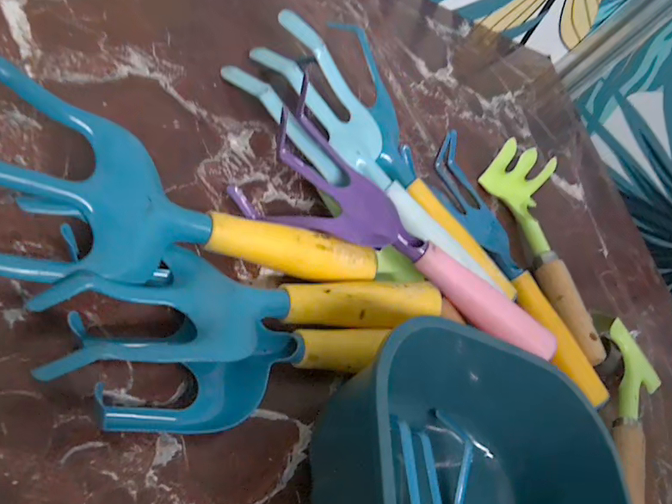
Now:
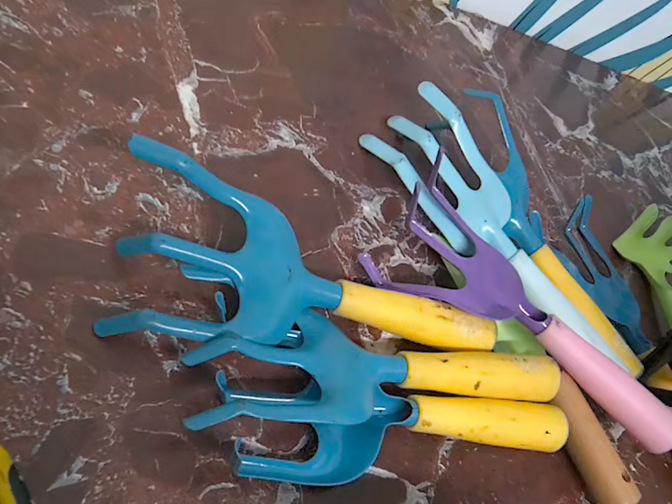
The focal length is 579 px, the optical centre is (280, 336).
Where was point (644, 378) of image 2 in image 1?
[518, 299]
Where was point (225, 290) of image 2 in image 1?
[74, 223]
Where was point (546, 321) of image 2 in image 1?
[423, 247]
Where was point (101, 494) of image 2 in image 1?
out of view
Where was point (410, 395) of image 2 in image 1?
[295, 330]
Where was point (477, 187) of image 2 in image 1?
[346, 119]
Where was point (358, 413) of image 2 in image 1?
[238, 348]
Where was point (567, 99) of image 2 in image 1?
[427, 43]
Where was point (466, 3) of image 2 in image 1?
out of view
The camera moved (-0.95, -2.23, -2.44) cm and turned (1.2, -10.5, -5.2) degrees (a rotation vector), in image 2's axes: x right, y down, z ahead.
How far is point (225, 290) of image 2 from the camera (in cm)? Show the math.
Match in image 1: (74, 223)
Lens distortion: small, but non-square pixels can throw off triangulation
Depth ≈ 28.7 cm
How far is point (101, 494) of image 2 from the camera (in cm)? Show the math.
Match in image 1: out of view, so can't triangulate
Depth ≈ 22.6 cm
